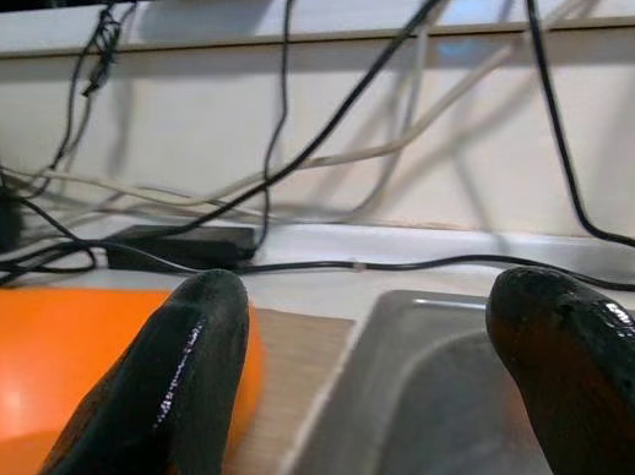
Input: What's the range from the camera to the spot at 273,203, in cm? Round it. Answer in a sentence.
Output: The camera sees the spot at 273,203 at a depth of 49 centimeters.
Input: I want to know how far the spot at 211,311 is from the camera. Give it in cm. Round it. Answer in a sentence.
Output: The spot at 211,311 lies at roughly 8 centimeters from the camera.
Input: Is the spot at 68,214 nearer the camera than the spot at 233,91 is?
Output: no
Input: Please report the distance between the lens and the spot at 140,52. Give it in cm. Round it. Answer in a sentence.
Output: In camera coordinates, the spot at 140,52 has a depth of 49 centimeters.
